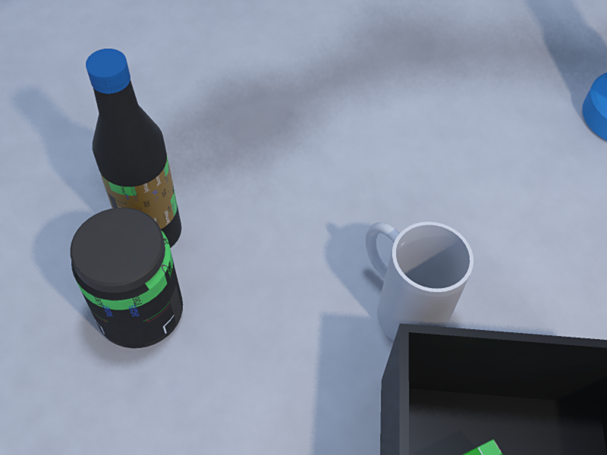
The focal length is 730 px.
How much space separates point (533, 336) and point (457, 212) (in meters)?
0.227

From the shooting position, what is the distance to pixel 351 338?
2.231 ft

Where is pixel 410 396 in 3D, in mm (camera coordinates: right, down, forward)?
(94, 150, 648)

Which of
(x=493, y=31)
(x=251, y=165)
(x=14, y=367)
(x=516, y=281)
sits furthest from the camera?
(x=493, y=31)

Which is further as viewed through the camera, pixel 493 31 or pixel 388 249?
pixel 493 31

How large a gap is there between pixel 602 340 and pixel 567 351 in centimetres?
2.7

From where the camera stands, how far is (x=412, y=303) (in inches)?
23.99

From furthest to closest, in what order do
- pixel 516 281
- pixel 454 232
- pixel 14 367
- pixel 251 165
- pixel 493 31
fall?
pixel 493 31, pixel 251 165, pixel 516 281, pixel 14 367, pixel 454 232

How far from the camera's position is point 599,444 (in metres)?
0.630

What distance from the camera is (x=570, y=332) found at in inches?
27.16

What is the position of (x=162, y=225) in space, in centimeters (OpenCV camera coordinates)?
(-13.2, -0.2, 68.9)

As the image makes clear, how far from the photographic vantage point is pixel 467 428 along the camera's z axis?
2.081ft

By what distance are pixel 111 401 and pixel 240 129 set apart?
327 millimetres

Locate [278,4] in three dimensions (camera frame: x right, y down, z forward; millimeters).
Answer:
(-32, -281, 923)

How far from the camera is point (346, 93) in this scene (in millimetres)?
845

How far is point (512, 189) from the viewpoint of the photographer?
77.8 centimetres

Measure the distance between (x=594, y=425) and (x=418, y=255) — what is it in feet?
0.695

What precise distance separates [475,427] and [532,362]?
89 millimetres

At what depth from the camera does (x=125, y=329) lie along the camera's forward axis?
2.062 ft

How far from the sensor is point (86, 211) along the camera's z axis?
2.454 ft

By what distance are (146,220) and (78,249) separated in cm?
5.8

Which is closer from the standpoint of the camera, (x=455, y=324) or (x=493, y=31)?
(x=455, y=324)

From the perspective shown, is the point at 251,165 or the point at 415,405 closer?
the point at 415,405
